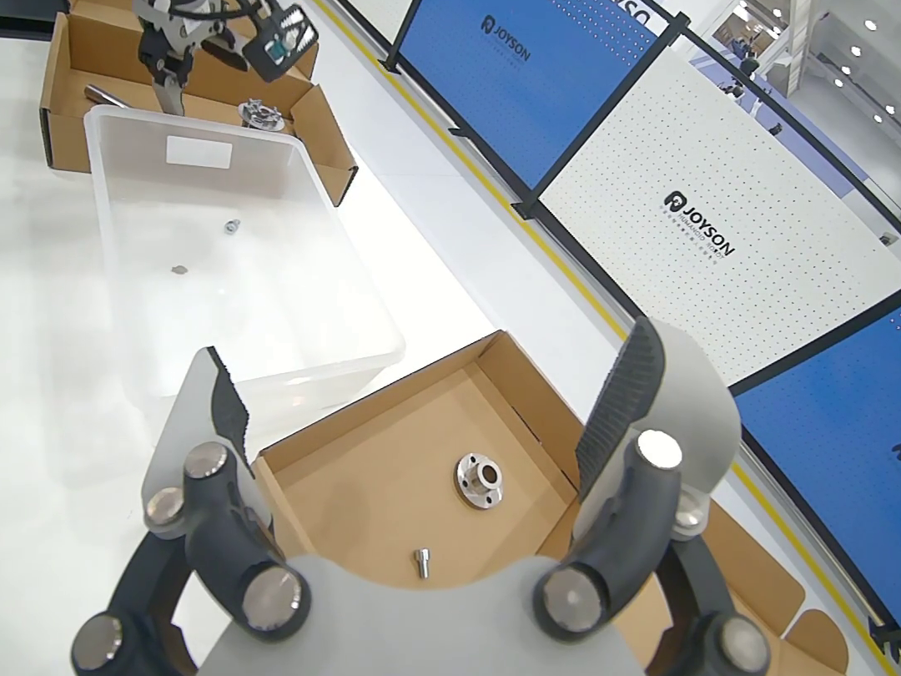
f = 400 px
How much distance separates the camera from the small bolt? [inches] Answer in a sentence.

The small bolt has a depth from the camera of 12.3 inches.

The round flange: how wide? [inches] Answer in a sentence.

To grasp the round flange, the gripper must open about 1.8 inches.

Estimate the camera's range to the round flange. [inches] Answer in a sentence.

The photo places the round flange at a depth of 14.7 inches.

